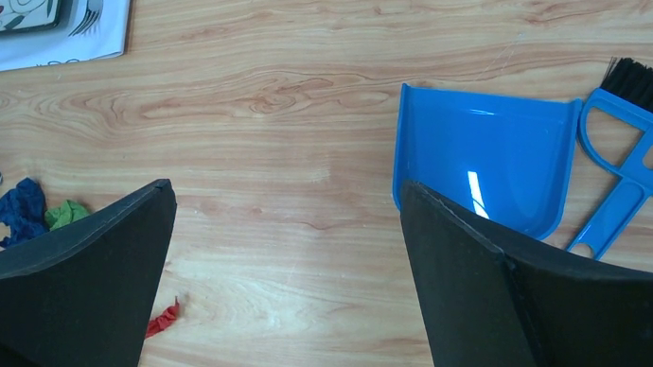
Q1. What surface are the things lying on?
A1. a light wood-grain surface

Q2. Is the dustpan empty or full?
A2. empty

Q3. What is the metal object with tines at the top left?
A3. a fork

Q4. Robot, how far forward along the gripper's pointing direction is the blue dustpan at 481,156 from your fingertips in cm?
A4. about 11.0 centimetres

Q5. Does the blue dustpan at 481,156 appear on the right-hand side relative to the gripper? Answer yes or no.
A5. yes

Q6. What's the sideways correction so the jaws line up with the blue brush at 638,161 in cm?
A6. right 24.8 centimetres

